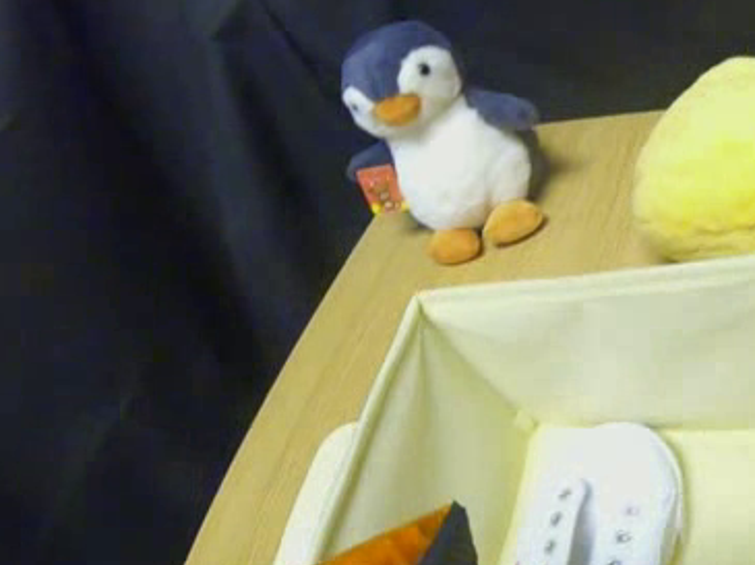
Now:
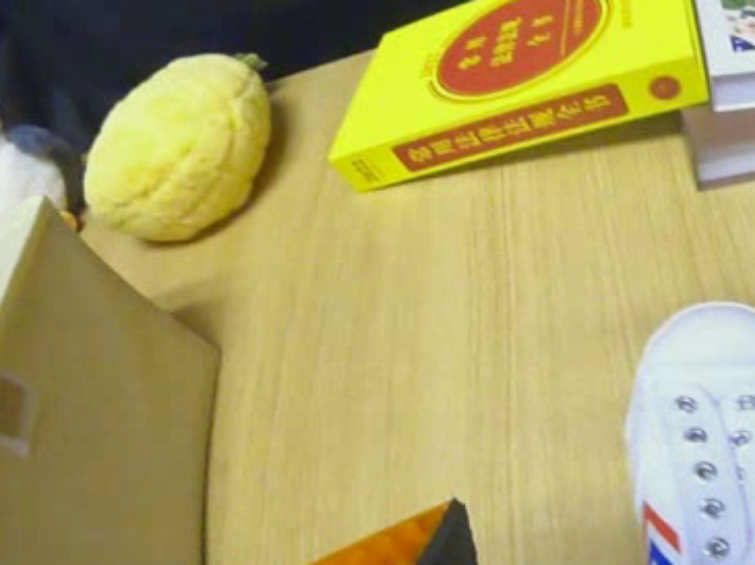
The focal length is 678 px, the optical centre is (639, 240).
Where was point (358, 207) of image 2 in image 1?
out of view
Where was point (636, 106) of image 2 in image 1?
out of view
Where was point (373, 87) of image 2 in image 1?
out of view
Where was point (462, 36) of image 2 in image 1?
out of view
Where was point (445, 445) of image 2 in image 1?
out of view
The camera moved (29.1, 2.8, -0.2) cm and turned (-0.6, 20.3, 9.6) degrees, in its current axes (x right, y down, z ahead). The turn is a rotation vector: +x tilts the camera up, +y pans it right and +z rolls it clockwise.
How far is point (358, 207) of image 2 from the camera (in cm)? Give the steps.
In image 1: out of view, so can't triangulate
Estimated depth ≈ 46.5 cm
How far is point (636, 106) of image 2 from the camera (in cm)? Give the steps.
In image 1: out of view, so can't triangulate
Estimated depth ≈ 41.2 cm
